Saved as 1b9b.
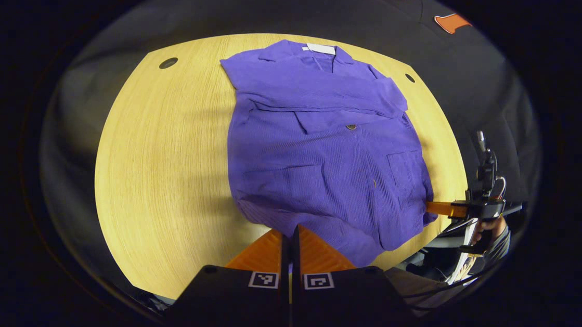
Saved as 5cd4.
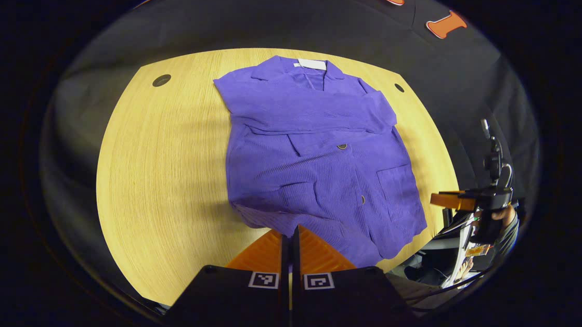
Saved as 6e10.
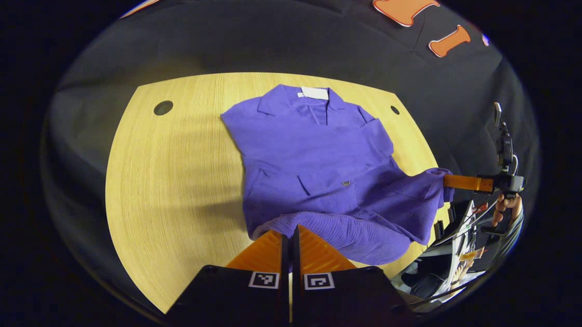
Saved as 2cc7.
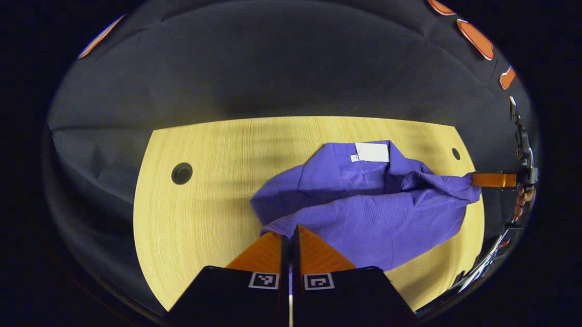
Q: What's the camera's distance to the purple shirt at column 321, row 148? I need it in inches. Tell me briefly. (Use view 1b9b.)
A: Around 11.1 in.
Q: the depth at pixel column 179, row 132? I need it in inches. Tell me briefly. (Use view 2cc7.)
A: That's 15.3 in.
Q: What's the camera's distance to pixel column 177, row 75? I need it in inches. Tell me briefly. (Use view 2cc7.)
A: It's about 7.6 in away.
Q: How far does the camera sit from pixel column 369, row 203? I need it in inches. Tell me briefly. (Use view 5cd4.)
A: Roughly 11.9 in.
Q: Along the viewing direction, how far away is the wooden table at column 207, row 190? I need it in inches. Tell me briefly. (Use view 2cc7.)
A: 12.6 in from the camera.
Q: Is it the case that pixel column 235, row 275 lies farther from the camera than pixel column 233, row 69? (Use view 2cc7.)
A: no
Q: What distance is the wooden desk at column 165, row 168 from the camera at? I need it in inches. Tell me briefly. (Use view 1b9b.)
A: It's 8.8 in away.
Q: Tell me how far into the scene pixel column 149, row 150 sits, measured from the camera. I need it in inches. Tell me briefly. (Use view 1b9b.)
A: The depth is 8.8 in.
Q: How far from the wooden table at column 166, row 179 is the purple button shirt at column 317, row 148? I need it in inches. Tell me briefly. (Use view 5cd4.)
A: About 11.6 in apart.
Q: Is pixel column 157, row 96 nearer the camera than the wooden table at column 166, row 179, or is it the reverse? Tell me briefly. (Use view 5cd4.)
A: The wooden table at column 166, row 179 sits closer.
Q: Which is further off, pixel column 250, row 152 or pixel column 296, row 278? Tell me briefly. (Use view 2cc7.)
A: Pixel column 250, row 152 is further.
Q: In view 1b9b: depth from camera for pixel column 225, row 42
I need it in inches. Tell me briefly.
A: Roughly 13.9 in from the viewpoint.
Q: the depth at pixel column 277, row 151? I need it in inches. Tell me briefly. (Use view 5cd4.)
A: Around 11.9 in.
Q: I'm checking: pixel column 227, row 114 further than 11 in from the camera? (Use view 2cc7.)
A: yes
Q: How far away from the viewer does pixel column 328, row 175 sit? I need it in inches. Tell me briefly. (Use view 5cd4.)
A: 12.0 in.
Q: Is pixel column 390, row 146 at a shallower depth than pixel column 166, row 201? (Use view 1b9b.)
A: no
